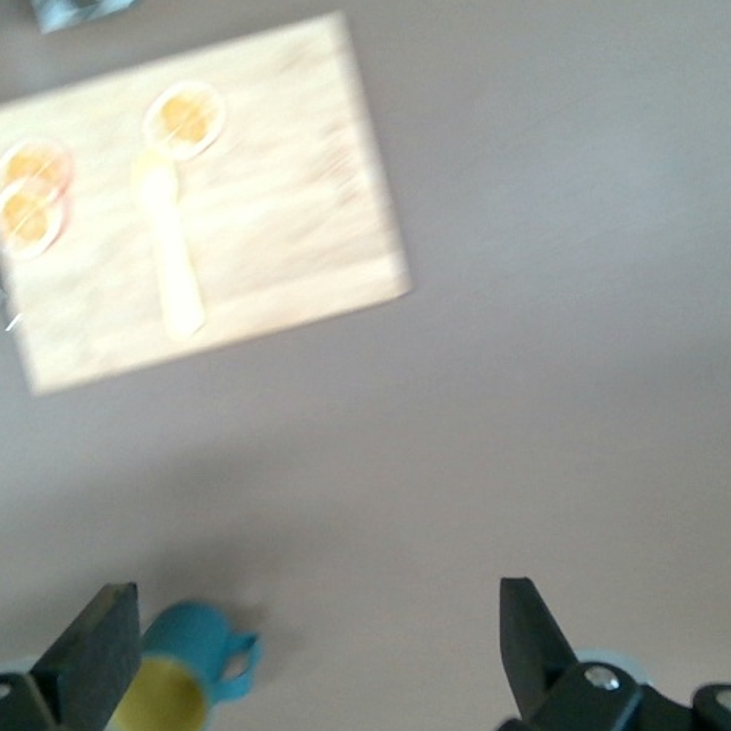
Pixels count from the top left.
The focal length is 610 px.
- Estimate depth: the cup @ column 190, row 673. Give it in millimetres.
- Approximately 458 mm.
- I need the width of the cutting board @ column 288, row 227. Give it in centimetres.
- Approximately 27.9 cm.
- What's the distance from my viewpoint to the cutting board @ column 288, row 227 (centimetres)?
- Approximately 51.1 cm.
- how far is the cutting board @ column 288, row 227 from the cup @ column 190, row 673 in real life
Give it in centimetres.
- Approximately 35.8 cm.
